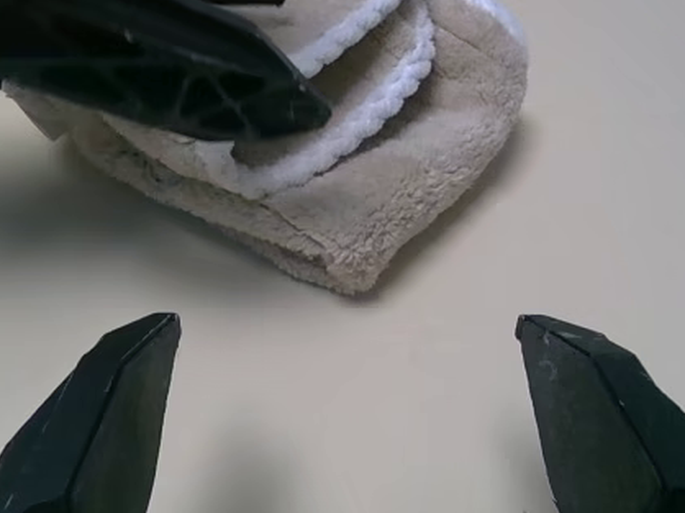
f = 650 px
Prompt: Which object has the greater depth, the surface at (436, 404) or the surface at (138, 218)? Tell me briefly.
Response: The more distant is the surface at (138, 218).

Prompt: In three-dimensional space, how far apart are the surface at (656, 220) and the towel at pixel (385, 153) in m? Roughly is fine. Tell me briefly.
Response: Roughly 0.09 metres in a straight line.

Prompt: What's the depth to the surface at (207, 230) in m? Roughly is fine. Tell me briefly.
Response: Looks like 0.21 metres.

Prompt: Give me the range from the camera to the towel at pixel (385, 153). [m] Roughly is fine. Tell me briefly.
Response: Roughly 0.19 metres from the viewpoint.

